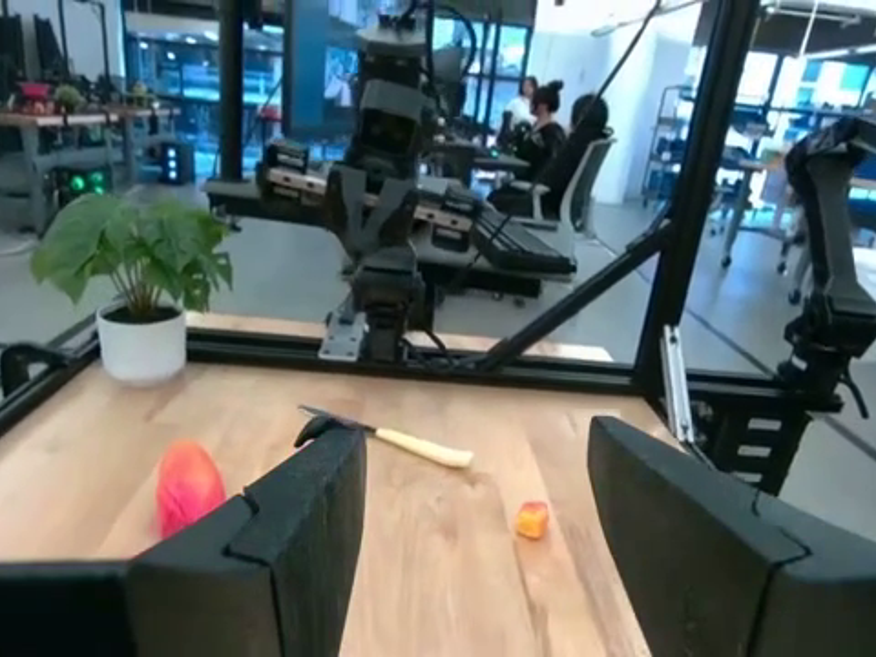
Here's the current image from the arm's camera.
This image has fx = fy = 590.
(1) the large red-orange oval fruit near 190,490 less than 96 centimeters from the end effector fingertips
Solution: Yes.
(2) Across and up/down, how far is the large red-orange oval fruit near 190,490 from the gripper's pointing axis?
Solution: Left 18.5 centimeters / down 20.7 centimeters.
